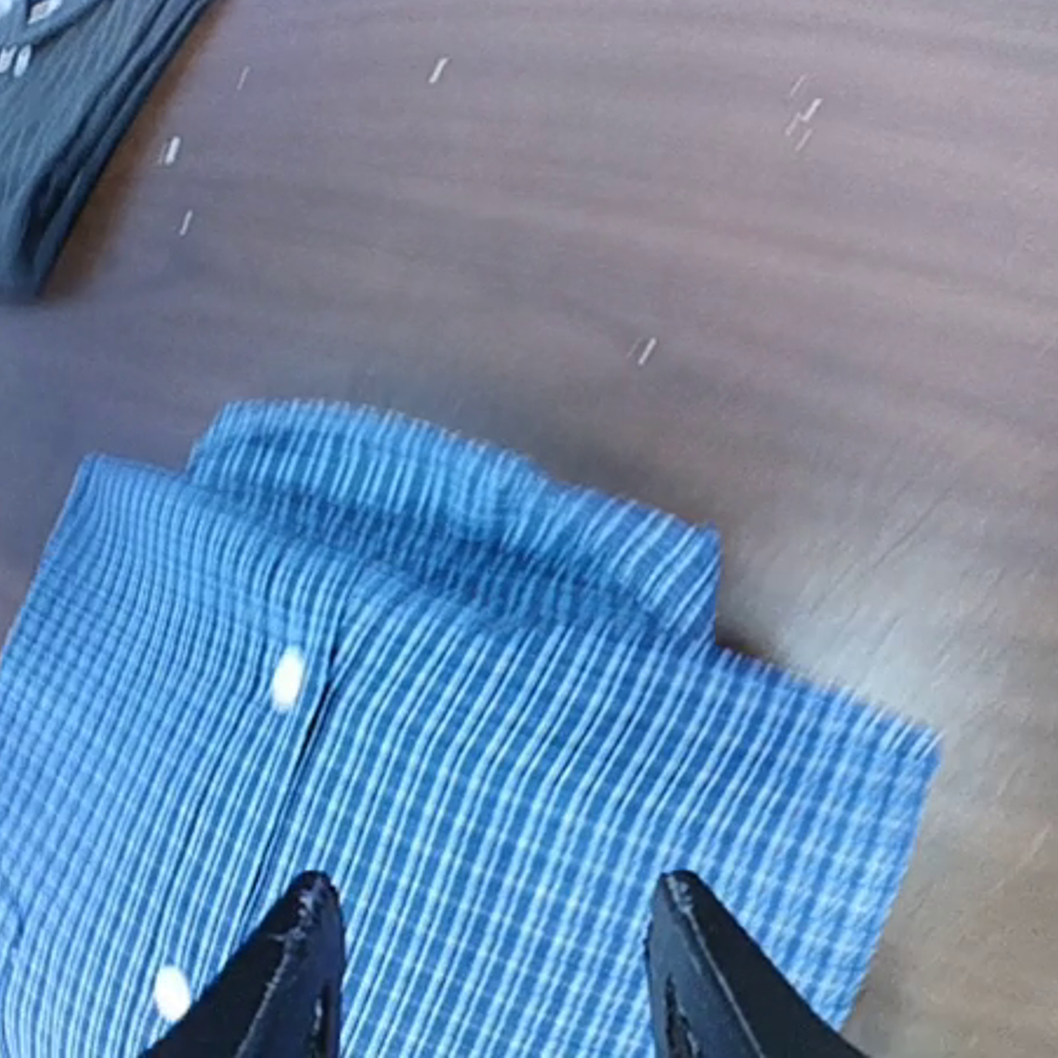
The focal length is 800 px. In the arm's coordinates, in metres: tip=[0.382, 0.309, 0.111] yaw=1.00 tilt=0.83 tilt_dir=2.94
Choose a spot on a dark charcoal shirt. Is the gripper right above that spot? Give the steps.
Dark charcoal shirt: pixel (29, 123)
Where the gripper would land: (616, 855)
Error right in the picture ≈ -0.288 m
Error up in the picture ≈ 0.333 m
Picture right, in the arm's axes = (cos(yaw), sin(yaw)) = (cos(1.00), sin(1.00)) = (0.540, 0.841)
Picture up, in the arm's axes = (-sin(yaw), cos(yaw)) = (-0.841, 0.540)
Move = error right * picture right + error up * picture up = -0.288 * (0.540, 0.841) + 0.333 * (-0.841, 0.540) = (-0.436, -0.062) m
Goal = tip + move = (0.382, 0.309) + (-0.436, -0.062) = (-0.054, 0.247) m
Length of the move = sqrt((-0.436)^2 + (-0.062)^2) = 0.440 m
Lined up (within 0.02 m)? 0.440 >= 0.02, so no
